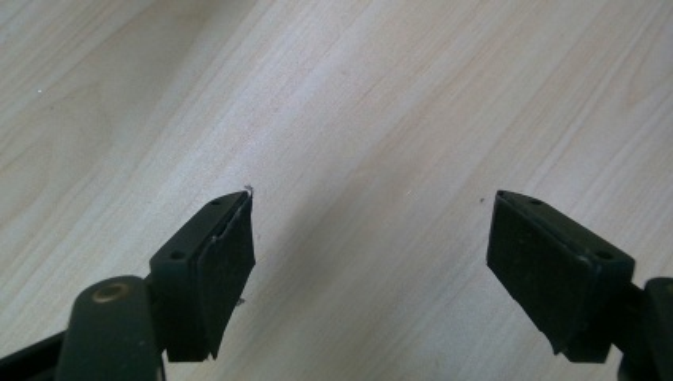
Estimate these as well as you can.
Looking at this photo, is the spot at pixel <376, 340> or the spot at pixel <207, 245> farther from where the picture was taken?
the spot at pixel <376, 340>

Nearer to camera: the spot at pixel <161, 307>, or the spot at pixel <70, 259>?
the spot at pixel <161, 307>

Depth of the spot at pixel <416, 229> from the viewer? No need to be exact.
15 cm

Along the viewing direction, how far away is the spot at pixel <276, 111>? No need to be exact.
15 cm

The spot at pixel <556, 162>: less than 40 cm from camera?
yes

